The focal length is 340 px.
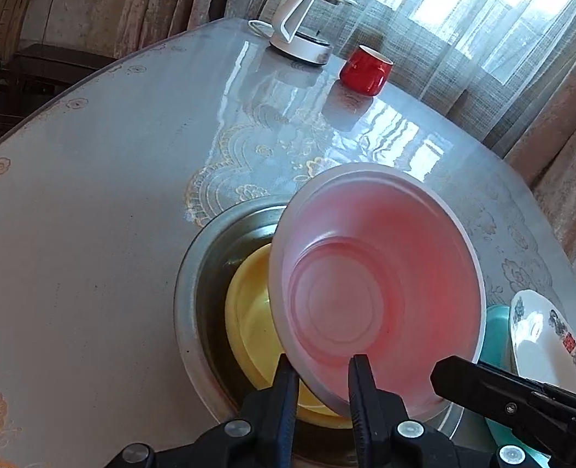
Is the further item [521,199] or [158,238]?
[521,199]

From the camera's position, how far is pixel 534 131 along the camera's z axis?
88.6 centimetres

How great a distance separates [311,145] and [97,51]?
1.326 metres

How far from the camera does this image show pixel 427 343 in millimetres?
156

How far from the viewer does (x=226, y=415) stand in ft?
0.367

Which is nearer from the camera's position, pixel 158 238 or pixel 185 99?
pixel 158 238

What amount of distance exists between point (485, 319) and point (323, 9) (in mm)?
1112

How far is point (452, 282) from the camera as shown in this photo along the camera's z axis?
15.8 centimetres

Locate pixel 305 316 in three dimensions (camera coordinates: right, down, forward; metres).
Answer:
(0.008, 0.038, 0.152)

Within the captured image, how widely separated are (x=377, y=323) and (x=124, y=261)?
0.525 feet

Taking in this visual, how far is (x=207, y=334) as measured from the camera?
13.8 cm

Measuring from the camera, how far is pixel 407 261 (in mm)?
169

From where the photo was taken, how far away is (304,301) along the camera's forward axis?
153 mm

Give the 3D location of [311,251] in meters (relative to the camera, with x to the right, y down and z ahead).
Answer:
(0.011, 0.008, 0.158)

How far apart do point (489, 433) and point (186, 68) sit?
55.5cm

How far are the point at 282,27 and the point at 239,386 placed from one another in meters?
0.611

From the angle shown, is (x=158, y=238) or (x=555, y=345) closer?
(x=158, y=238)

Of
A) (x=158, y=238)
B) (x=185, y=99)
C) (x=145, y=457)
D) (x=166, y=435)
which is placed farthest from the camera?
(x=185, y=99)

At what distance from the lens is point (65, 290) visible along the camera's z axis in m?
0.170

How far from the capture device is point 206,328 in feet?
0.456

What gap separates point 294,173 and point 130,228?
0.176 meters

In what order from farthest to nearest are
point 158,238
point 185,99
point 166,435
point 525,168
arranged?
point 525,168 → point 185,99 → point 158,238 → point 166,435

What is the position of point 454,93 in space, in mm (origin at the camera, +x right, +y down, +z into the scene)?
(576, -526, 1025)
